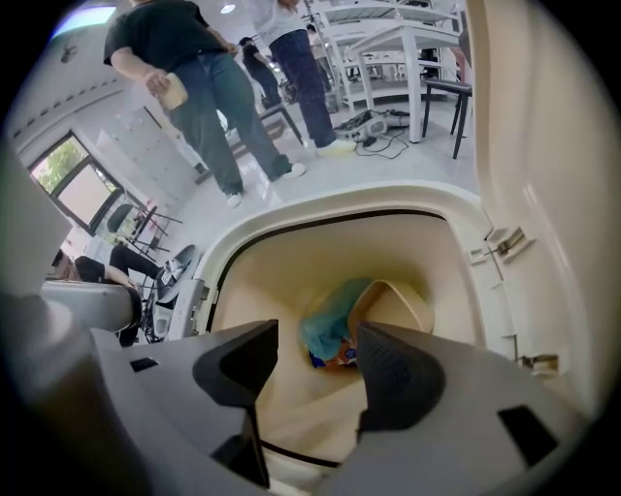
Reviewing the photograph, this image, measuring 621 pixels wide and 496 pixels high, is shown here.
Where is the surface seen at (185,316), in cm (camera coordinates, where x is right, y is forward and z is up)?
(-11.1, 10.0, -5.8)

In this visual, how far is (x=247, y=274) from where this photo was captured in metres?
0.169

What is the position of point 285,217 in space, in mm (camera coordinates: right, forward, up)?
(-23, 126, 30)

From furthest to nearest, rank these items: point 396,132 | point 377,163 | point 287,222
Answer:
point 396,132, point 377,163, point 287,222

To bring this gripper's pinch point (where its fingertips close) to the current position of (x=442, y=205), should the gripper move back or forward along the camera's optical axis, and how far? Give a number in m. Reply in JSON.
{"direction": "back", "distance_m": 0.023}

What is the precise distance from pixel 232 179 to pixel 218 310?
43.20 inches

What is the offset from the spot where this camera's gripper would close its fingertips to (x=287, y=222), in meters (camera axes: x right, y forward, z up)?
(-0.014, 0.021, 0.079)

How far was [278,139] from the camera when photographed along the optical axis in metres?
1.652

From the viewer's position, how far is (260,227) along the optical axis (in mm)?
136

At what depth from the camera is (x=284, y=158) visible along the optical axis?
0.914 m

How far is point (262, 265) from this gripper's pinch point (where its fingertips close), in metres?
0.094

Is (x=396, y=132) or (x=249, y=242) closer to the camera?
(x=249, y=242)

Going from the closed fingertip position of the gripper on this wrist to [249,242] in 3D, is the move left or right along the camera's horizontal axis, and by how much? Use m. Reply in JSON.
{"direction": "left", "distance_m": 0.057}

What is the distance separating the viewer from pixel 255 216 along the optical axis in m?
0.128

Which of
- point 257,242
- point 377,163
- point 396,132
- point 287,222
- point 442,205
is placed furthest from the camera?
point 396,132

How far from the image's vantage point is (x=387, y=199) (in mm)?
100

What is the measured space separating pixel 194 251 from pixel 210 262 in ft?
3.294

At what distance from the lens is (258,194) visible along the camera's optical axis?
3.288ft

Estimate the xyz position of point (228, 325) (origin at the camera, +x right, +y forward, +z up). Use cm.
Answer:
(-9.6, 14.5, -8.6)

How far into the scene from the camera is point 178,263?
2.637ft

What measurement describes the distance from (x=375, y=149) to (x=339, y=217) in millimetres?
1011

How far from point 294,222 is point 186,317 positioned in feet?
0.426

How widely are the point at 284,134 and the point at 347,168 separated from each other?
5.248 ft

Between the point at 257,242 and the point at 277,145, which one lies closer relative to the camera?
the point at 257,242

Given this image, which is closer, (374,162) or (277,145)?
(374,162)

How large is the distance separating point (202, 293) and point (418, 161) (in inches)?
40.12

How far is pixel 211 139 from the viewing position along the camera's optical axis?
0.639m
